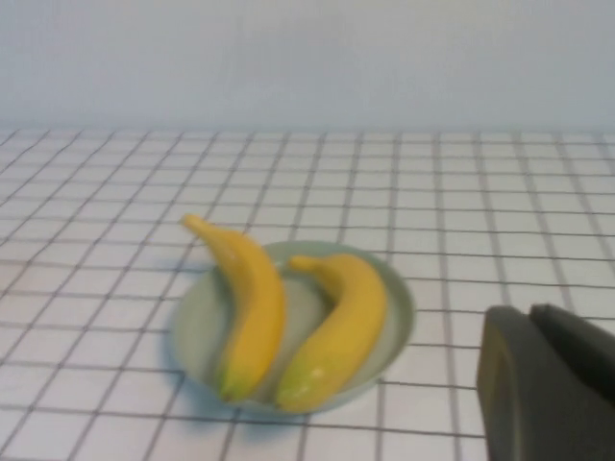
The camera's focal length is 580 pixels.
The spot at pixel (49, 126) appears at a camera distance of 80.4 centimetres.
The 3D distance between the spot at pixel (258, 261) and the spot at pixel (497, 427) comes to 39.2 centimetres.
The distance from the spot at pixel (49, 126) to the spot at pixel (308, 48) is 37.6 centimetres.
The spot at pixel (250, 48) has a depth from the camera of 70.9 centimetres.
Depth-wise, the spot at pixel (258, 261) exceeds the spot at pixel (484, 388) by 34.4 centimetres.
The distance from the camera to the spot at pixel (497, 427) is 7.0 centimetres.
